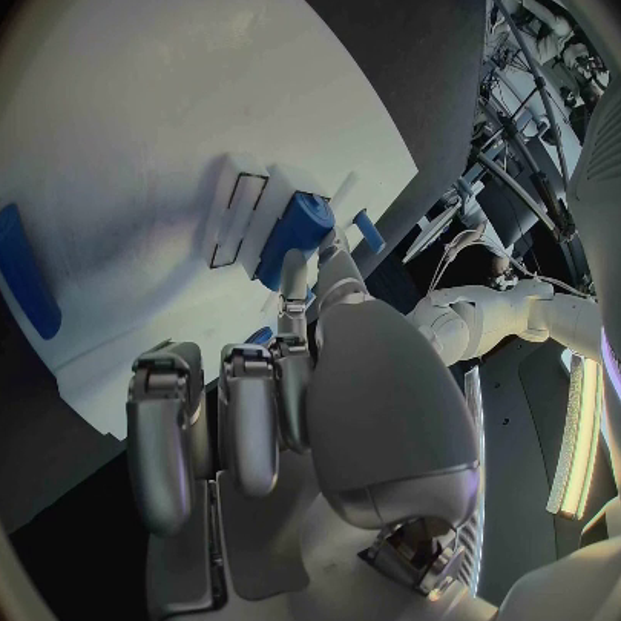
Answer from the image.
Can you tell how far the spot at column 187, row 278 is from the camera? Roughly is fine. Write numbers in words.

thirteen centimetres

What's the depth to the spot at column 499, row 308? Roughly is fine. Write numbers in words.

thirty centimetres

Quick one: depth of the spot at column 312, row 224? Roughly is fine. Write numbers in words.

twelve centimetres

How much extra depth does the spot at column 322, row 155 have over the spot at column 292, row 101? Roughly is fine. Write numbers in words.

four centimetres

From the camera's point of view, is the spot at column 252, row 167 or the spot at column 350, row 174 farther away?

the spot at column 350, row 174

